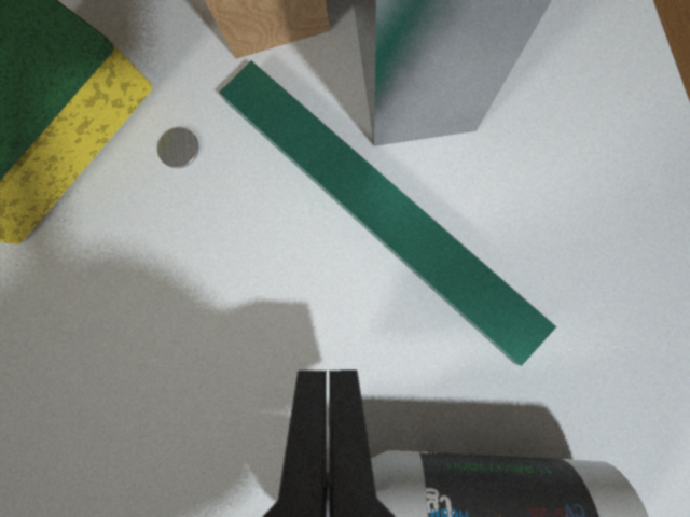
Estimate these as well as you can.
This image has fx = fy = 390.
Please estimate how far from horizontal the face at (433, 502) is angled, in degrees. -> 42
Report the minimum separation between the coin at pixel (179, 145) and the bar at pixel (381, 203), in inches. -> 1
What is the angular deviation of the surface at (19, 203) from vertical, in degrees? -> 0
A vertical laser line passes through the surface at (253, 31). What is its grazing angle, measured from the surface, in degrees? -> 0
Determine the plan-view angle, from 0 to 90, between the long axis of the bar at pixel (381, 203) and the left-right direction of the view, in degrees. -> 43
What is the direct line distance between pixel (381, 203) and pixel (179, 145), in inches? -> 4
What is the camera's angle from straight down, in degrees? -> 9
